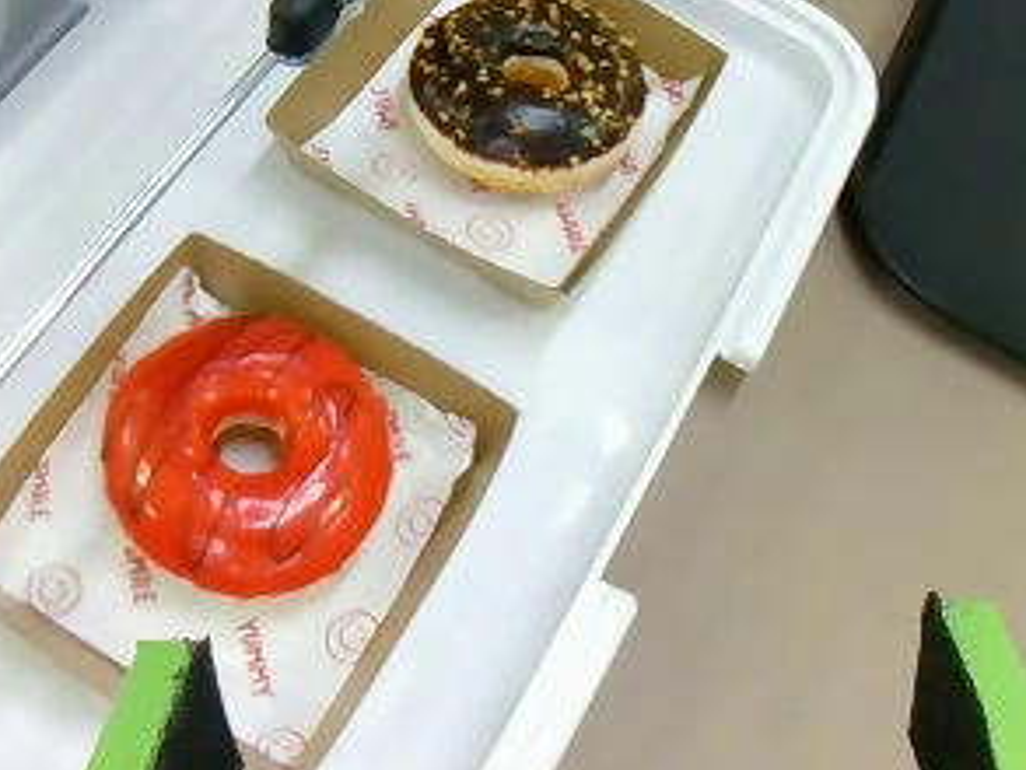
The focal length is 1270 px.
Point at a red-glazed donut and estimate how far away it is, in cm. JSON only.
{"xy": [236, 530], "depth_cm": 36.8}
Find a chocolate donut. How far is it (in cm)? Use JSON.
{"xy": [523, 75], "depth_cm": 48.8}
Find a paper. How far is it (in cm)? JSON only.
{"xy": [376, 152], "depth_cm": 48.7}
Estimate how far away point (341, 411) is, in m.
0.393
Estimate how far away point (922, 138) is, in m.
0.542
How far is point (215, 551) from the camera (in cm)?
36.7
